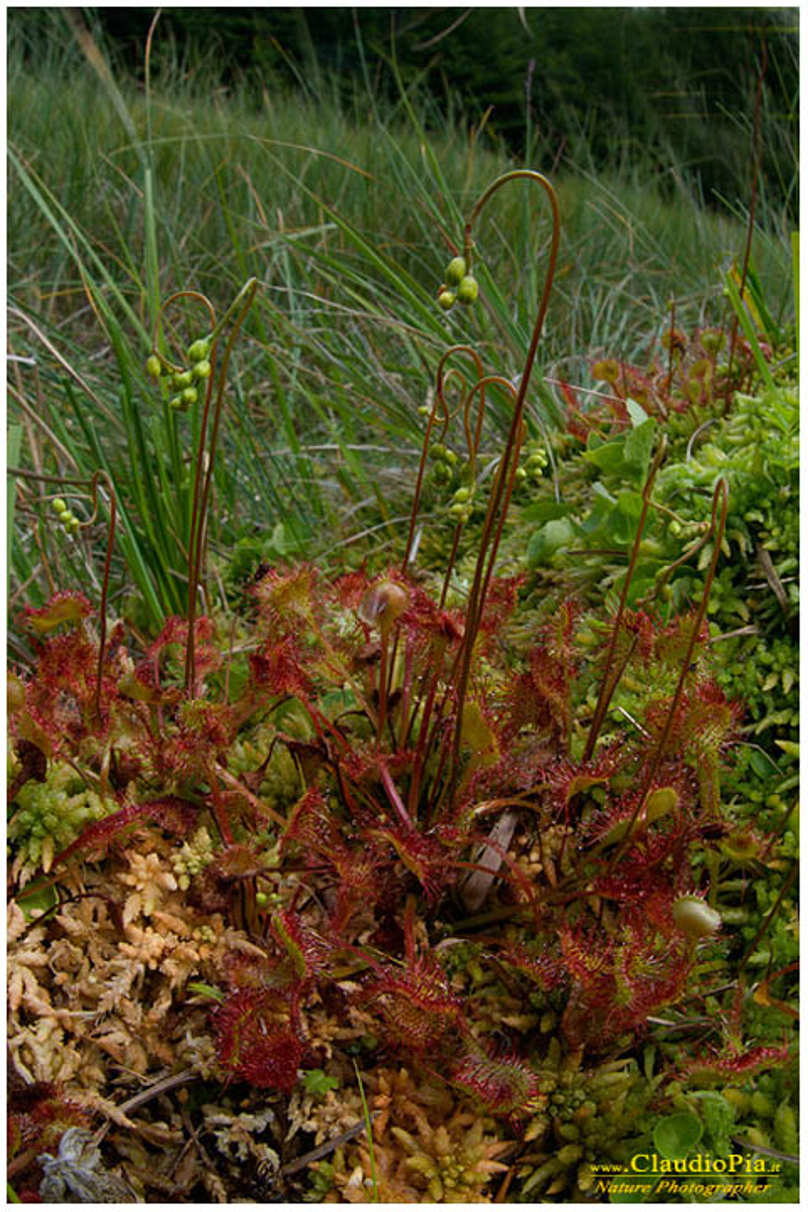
the unopened bud cluster @ (184, 376) width, estimated (m)	0.009
the unopened bud cluster @ (184, 376) camera range (m)	0.206
